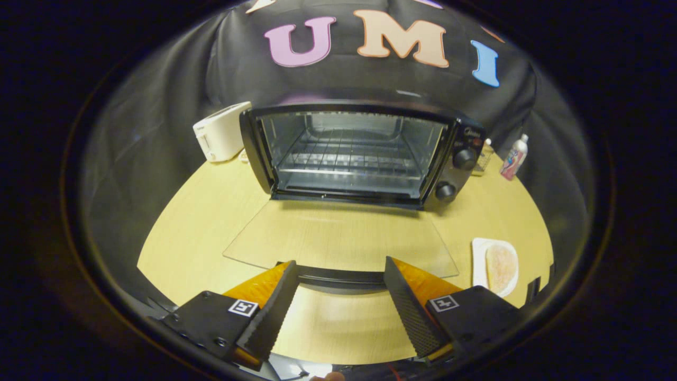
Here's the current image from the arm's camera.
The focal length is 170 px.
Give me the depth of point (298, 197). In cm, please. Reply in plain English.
Seen from the camera, point (298, 197) lies at a depth of 29.4 centimeters.
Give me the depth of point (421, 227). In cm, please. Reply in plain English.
Seen from the camera, point (421, 227) lies at a depth of 27.9 centimeters.
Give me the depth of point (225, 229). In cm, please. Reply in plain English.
Seen from the camera, point (225, 229) lies at a depth of 26.6 centimeters.
